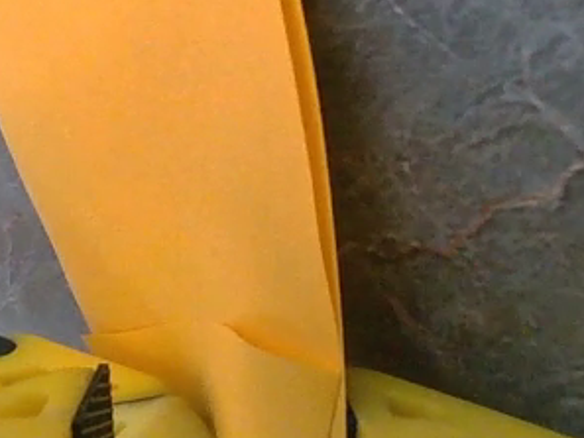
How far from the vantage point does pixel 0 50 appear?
0.141 m

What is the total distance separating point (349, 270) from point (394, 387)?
0.056 feet

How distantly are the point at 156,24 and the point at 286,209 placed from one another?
3.2 cm

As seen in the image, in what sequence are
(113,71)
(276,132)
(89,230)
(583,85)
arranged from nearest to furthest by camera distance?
(583,85) < (276,132) < (113,71) < (89,230)

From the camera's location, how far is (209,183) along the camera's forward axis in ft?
0.360

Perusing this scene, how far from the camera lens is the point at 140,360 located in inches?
5.68

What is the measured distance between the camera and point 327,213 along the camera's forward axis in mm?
96

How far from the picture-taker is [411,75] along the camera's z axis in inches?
3.15

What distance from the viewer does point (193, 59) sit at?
10.1 centimetres

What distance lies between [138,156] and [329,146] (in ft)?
0.129

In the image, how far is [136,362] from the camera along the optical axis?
0.145 meters

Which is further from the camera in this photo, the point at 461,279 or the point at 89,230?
the point at 89,230

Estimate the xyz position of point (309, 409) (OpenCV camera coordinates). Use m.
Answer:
(0.002, 0.026, 0.111)

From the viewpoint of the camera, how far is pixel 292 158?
0.096 m

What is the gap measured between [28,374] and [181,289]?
0.038 metres

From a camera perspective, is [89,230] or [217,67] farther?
[89,230]

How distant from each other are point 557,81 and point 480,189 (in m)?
0.015

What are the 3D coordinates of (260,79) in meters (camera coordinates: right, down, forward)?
(-0.004, -0.017, 0.094)

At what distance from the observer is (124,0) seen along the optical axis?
107 millimetres

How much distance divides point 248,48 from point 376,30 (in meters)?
0.019

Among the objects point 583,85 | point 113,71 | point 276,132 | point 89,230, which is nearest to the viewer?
point 583,85

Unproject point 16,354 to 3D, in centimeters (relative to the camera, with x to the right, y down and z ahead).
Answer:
(-5.2, 2.6, 14.4)

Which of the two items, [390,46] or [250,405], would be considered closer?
[390,46]
